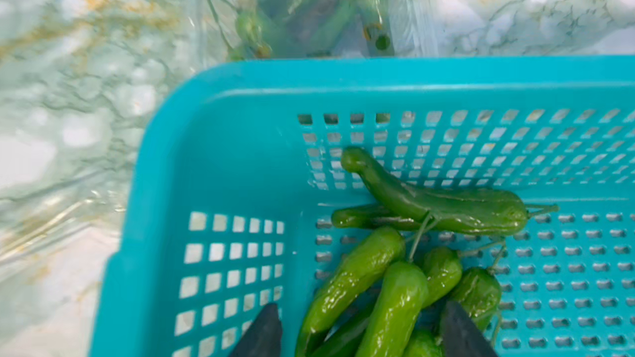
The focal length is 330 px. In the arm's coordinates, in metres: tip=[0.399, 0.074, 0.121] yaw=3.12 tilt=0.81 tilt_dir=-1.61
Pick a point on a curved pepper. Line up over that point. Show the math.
Curved pepper: at (399, 304)
Going straight down, the gripper lands at: (350, 299)
Offset right in the image ≈ 0.019 m
Offset up in the image ≈ 0.000 m
Image right, in the arm's axes = (cos(yaw), sin(yaw)) = (cos(3.12), sin(3.12)) = (-1.000, 0.022)
Image up, in the arm's axes = (-sin(yaw), cos(yaw)) = (-0.022, -1.000)
Move = offset right · image right + offset up · image up = 0.019 · (-1.000, 0.022) + 0.000 · (-0.022, -1.000) = (-0.019, 0.000) m
Target = tip + move = (0.399, 0.074) + (-0.019, 0.000) = (0.380, 0.074) m
Distance to move = √((-0.019)² + 0.000²) = 0.019 m
Already lined up (within 0.02 m)? 0.019 < 0.02, so yes
